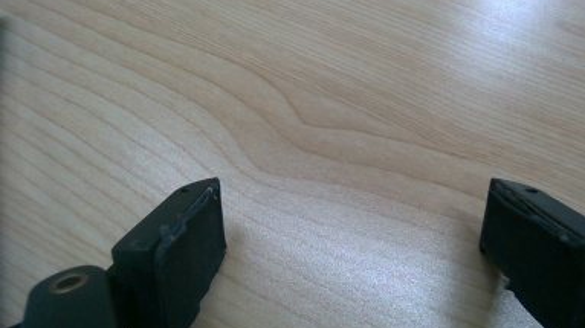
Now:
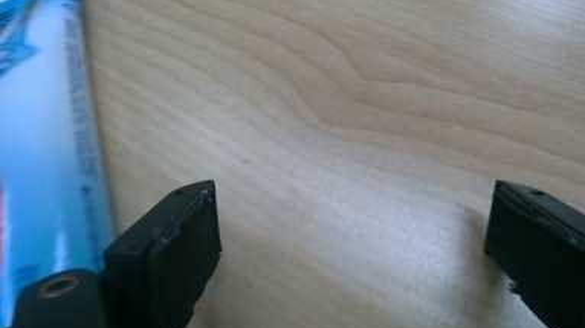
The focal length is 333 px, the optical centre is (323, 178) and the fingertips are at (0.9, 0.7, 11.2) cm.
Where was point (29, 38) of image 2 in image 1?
out of view
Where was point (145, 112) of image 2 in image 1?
[57, 155]
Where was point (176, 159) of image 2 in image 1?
[87, 210]
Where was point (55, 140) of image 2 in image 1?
out of view
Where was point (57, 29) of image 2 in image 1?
out of view
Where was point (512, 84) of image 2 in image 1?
[455, 133]
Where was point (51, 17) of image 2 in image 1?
out of view
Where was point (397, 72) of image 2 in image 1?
[340, 118]
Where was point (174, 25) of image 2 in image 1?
[104, 61]
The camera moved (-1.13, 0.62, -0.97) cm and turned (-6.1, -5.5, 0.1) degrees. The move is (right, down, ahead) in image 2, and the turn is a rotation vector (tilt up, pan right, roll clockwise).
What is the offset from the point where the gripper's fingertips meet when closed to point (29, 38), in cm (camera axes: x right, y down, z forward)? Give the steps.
Same point in image 1: out of view, so can't triangulate
Depth by eye ≈ 12.5 cm
Right of the camera = (x - centre x) · depth / focal length = (29 - 323) · 12.5 / 333 = -11.0 cm
Down from the camera = (y - centre y) · depth / focal length = (38 - 178) · 12.5 / 333 = -5.3 cm
Offset = (right, down, depth) - fingertips = (-11.0, -5.3, 12.5) - (0.9, 0.7, 11.2) = (-11.9, -6.0, 1.3) cm
Would the fingertips close on that exact spot? no
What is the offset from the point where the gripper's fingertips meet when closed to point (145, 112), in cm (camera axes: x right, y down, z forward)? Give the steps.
Same point in image 1: (57, 155)
Lens distortion: small
Corrected for the turn = (57, 155) rotated by (6.1, 5.5, -0.1) degrees = (103, 122)
Shift in x = 103 - 145 = -42 px
Pixels from centre = 103 - 323 = -220 px
Depth = (focal length · move right - pixels from centre · move ahead) / shift = (333 · (-1.13) - (-220) · (-0.97)) / (-42) = (-376.29 - 213.4) / (-42) = -589.69 / (-42) = 14.0 cm
Right of the camera = (x - centre x) · depth / focal length = (145 - 323) · 14.0 / 333 = -7.5 cm
Down from the camera = (y - centre y) · depth / focal length = (112 - 178) · 14.0 / 333 = -2.8 cm
Offset = (right, down, depth) - fingertips = (-7.5, -2.8, 14.0) - (0.9, 0.7, 11.2) = (-8.4, -3.5, 2.8) cm
Would the fingertips close on that exact spot? no
